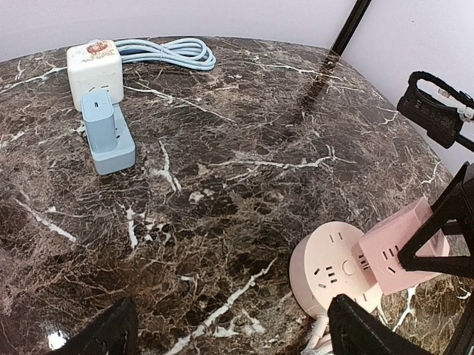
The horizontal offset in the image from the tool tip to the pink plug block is 120 mm right.
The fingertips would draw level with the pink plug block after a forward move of 80 mm.
